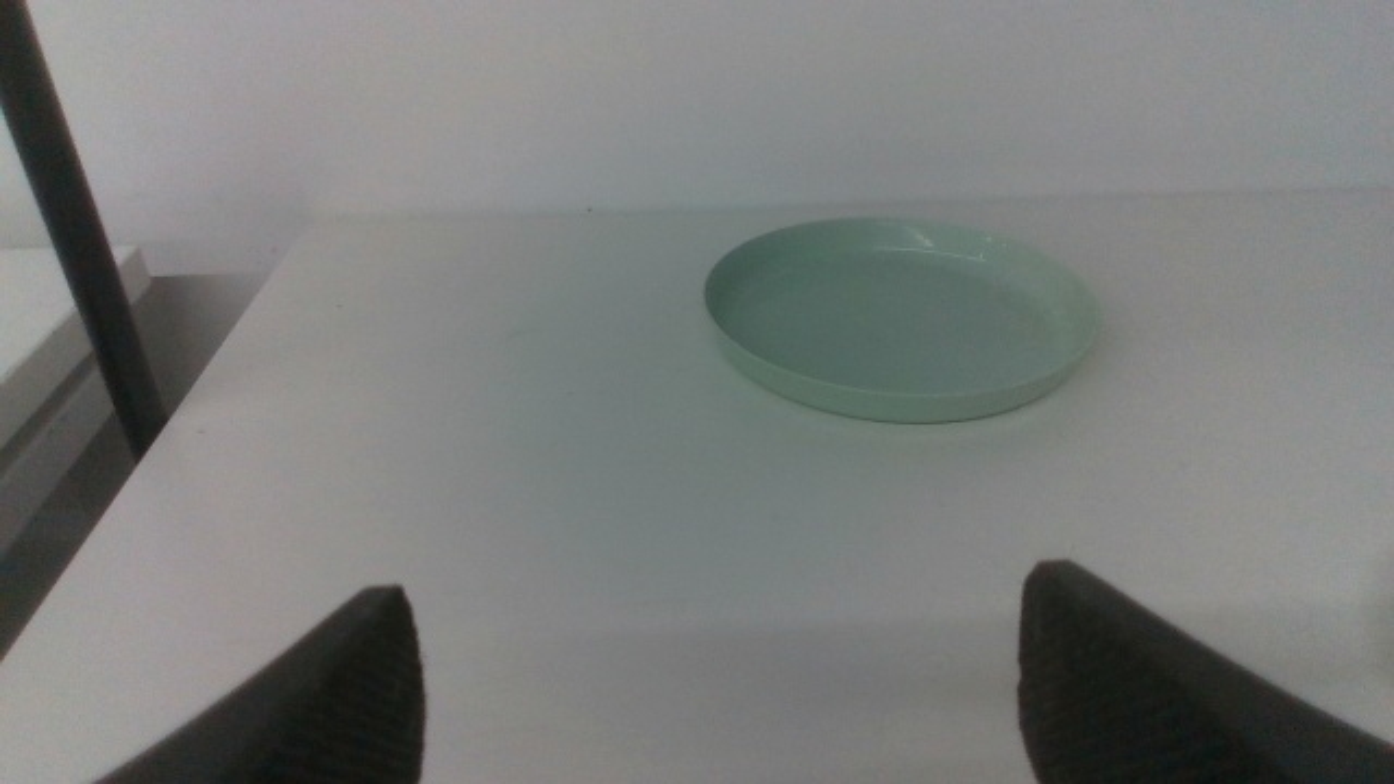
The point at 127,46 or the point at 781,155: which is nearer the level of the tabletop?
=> the point at 781,155
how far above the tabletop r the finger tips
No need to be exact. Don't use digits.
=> fifteen centimetres
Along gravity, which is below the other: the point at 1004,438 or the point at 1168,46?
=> the point at 1004,438
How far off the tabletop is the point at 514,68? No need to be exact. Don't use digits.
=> nine centimetres
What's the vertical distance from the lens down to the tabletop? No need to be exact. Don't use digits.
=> twenty-four centimetres
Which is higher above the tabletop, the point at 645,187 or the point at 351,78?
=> the point at 351,78
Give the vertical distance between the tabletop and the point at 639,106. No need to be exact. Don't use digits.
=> seven centimetres
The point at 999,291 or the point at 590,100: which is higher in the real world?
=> the point at 590,100
